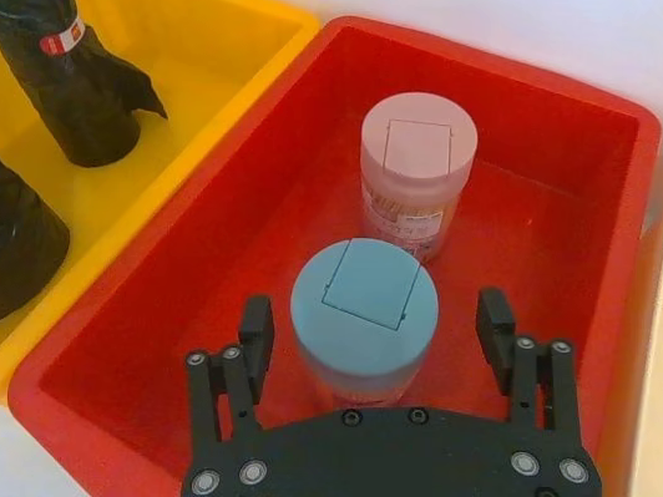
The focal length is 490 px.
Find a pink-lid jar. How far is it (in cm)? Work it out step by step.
Pixel: (418, 135)
Endpoints: (361, 151), (461, 190)
Span in the image = √((461 − 361)² + (190 − 151)²) = 107 px
Physical span ≈ 4.6 cm
Depth = focal length × physical span / span in the image = 490 × 4.6 / 107 = 21.1 cm
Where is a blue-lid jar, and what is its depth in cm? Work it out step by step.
Pixel: (365, 298)
Endpoints: (293, 321), (436, 321)
Span in the image = 436 − 293 = 143 px
Physical span ≈ 4.6 cm
Depth = focal length × physical span / span in the image = 490 × 4.6 / 143 = 15.8 cm
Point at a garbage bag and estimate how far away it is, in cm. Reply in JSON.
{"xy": [82, 89], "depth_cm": 25.8}
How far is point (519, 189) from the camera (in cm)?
28.9
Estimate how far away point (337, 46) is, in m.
0.275
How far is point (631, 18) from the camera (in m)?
0.222
